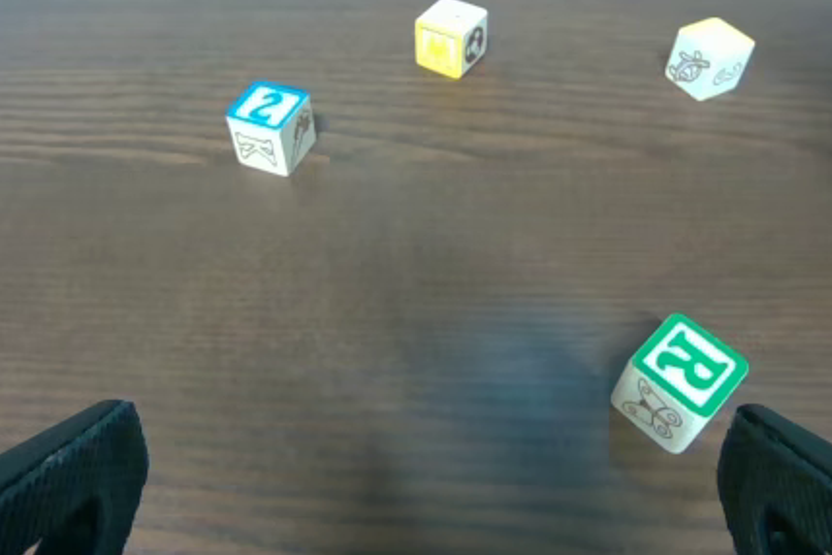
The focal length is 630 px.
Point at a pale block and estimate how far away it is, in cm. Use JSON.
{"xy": [708, 59], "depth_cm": 33.1}
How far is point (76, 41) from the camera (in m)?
0.382
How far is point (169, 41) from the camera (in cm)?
38.3
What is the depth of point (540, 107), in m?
0.343
